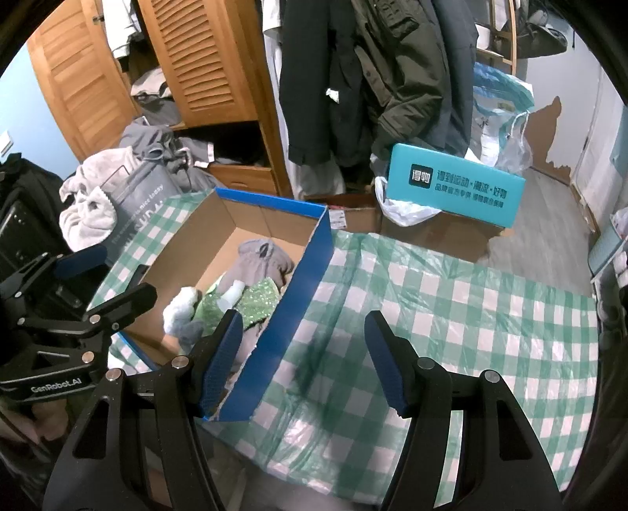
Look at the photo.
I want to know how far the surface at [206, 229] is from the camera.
423mm
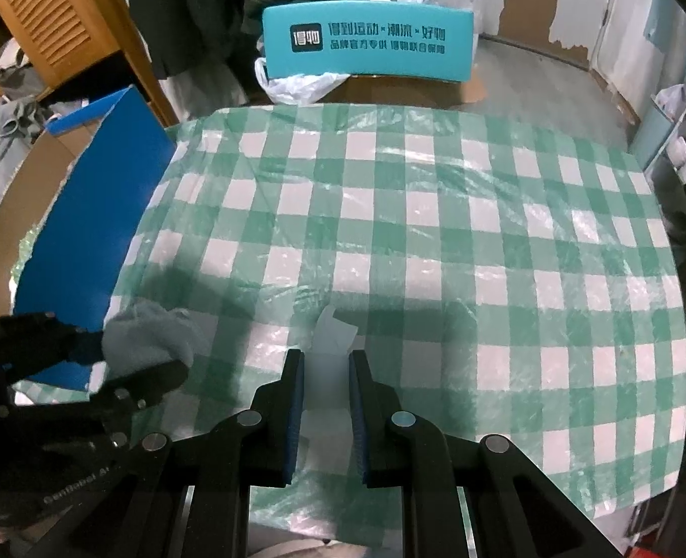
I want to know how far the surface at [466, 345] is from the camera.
223mm
